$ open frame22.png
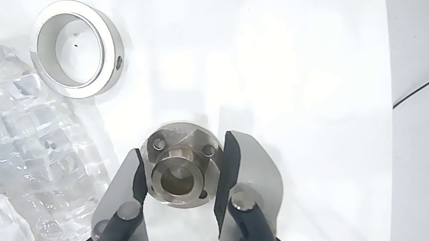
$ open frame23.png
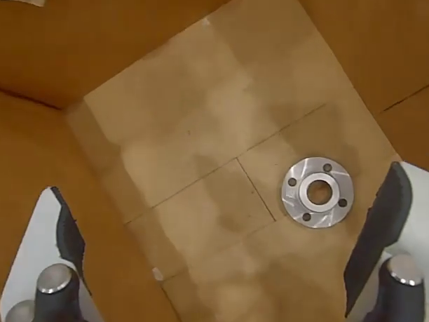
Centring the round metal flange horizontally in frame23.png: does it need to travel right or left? left
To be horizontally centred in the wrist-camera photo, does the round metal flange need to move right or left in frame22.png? right
